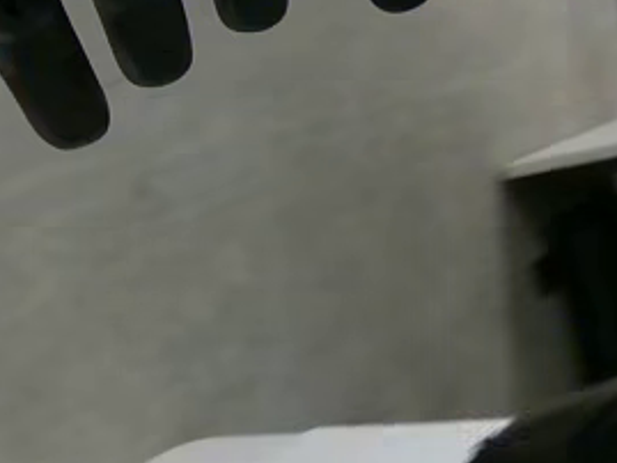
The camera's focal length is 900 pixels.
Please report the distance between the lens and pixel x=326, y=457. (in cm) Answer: 80.2
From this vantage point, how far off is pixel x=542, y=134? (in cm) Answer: 200.1
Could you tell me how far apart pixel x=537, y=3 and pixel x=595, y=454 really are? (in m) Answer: 1.829
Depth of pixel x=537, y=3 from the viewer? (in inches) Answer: 80.7
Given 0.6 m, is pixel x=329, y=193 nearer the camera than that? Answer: No.
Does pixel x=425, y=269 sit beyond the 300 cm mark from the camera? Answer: No.
